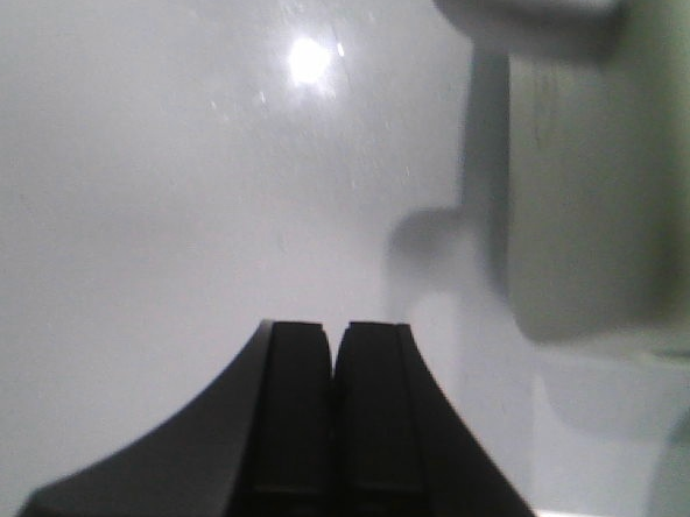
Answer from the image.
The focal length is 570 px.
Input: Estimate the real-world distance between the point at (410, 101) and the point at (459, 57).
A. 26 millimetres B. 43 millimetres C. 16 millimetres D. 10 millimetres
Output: B.
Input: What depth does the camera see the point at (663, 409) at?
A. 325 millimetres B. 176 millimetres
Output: A.
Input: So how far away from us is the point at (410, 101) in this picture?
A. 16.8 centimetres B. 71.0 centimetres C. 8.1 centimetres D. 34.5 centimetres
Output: D.
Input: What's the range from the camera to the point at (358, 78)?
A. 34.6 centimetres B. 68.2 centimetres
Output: A.
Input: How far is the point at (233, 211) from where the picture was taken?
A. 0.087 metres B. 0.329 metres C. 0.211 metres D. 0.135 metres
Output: B.
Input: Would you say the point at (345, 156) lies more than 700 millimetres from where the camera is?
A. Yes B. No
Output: B.
